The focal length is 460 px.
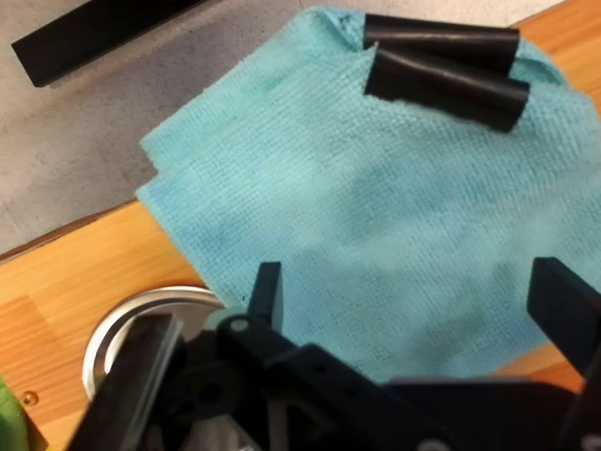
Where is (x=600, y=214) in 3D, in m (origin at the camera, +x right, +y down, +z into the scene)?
(0.117, -0.004, 0.171)

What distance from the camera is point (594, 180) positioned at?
0.553 ft

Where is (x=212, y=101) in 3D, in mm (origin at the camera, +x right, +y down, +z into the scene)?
(-34, -48, 183)

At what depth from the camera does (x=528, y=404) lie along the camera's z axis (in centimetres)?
8.6

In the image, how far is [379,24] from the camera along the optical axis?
0.163 meters

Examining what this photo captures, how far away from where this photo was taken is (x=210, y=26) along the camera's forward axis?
2.391 ft

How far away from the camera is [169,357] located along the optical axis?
0.102 metres

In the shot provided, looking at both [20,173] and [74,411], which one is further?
[20,173]

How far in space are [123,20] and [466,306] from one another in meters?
0.718

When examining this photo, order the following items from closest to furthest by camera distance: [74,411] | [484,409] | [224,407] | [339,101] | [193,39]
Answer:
[484,409] < [224,407] < [339,101] < [74,411] < [193,39]

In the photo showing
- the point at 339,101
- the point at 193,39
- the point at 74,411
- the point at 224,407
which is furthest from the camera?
the point at 193,39

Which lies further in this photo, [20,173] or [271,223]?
[20,173]

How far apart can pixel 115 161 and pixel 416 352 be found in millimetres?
731

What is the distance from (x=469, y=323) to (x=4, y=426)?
340 millimetres

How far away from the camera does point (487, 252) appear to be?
7.13 inches

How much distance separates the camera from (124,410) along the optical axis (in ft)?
0.287

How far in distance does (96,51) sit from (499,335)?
74.8 cm

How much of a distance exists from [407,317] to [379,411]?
0.120 metres

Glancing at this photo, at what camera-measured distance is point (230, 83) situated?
0.593 ft

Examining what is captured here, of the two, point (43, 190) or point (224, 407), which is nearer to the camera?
point (224, 407)

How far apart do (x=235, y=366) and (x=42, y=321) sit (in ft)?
0.513

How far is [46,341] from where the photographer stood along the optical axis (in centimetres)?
22.8

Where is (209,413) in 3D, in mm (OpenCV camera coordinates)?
(-23, 47, 116)
